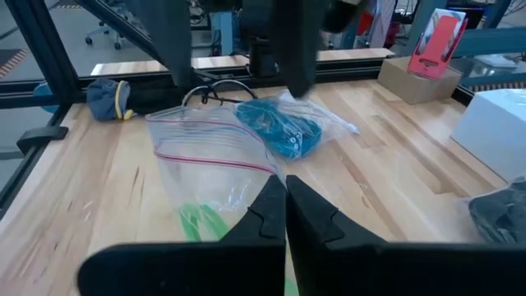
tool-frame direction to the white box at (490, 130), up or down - down
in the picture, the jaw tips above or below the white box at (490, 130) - below
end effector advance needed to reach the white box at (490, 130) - 25.6 cm
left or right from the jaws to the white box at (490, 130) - right
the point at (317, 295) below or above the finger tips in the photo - below
